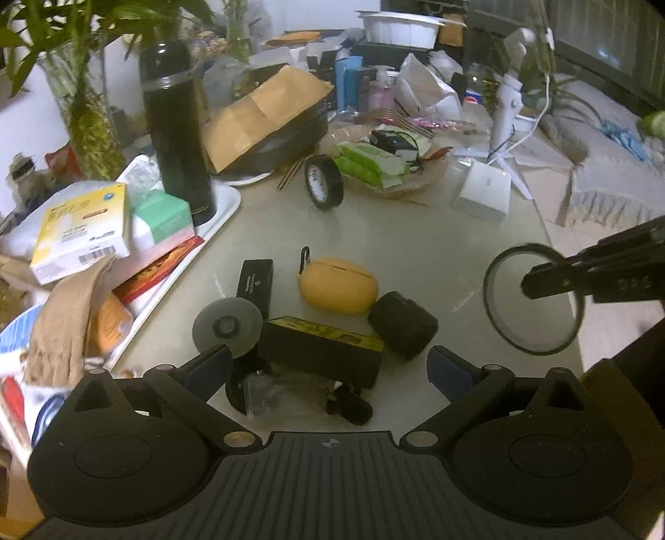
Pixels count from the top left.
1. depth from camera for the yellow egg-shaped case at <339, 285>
258 millimetres
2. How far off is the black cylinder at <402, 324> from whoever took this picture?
232 millimetres
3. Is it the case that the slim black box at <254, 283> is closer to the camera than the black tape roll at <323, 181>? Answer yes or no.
yes
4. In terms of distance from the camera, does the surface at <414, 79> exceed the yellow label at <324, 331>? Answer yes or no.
yes
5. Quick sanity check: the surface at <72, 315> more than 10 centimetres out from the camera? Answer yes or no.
yes
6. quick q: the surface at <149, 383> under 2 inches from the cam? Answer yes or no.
no
